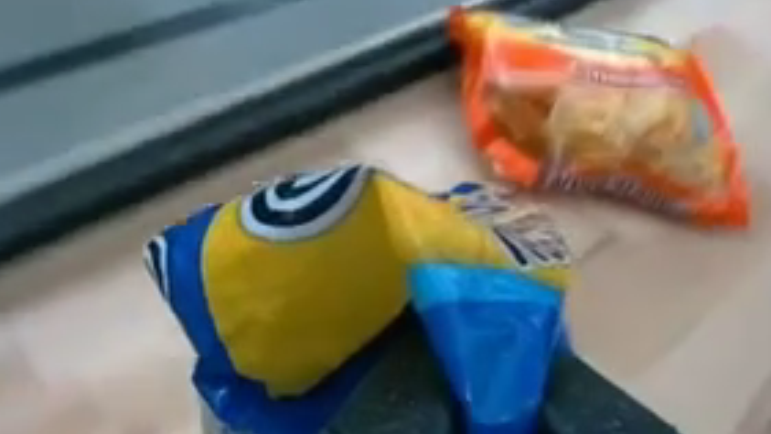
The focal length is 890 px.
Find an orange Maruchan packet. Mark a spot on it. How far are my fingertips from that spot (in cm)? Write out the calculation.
Where the fingertips would meet: at (474, 356), depth ≈ 11.0 cm
Orange Maruchan packet: at (594, 119), depth ≈ 40.6 cm
Ahead = object depth − fingertip depth = 40.6 − 11.0 = 29.6 cm
Right of the fingertips ≈ 8.2 cm
Down from the fingertips ≈ -5.6 cm
Total distance = √(ahead² + right² + down²) = √(29.6² + 8.2² + (-5.6)²) = 31.2 cm
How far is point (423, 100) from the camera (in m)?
0.448
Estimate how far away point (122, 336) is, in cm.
32.3
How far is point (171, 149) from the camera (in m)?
0.373
